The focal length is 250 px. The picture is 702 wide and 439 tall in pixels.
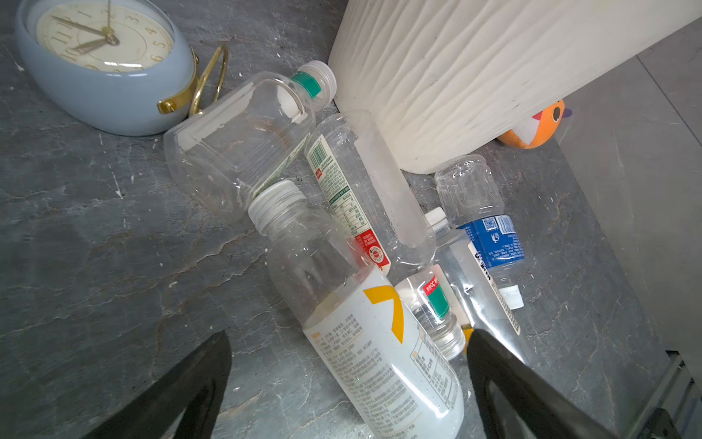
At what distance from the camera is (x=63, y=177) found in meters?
0.156

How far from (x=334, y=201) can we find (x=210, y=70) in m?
0.122

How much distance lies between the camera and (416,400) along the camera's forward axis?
14.1 centimetres

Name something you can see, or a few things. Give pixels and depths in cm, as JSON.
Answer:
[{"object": "yellow-marked bottle", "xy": [380, 353], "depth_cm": 14.3}]

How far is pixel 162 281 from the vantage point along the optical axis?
0.527 feet

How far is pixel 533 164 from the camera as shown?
0.508 metres

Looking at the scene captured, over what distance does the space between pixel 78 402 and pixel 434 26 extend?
304 mm

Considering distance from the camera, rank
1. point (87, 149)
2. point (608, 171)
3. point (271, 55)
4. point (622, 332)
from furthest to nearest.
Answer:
point (608, 171), point (622, 332), point (271, 55), point (87, 149)

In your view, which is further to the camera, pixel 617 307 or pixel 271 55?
pixel 617 307

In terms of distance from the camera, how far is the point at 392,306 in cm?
15.7

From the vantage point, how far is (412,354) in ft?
0.488

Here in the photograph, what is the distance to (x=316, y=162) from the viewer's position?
0.695ft

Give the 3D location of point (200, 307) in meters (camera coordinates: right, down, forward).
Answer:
(-0.101, 0.063, 0.165)

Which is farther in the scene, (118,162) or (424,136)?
(424,136)

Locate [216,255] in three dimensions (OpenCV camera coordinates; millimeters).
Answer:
(-99, 32, 181)

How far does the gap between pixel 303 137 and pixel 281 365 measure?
16.0 centimetres

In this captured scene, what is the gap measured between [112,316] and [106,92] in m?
0.124

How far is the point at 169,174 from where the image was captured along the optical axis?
185 mm
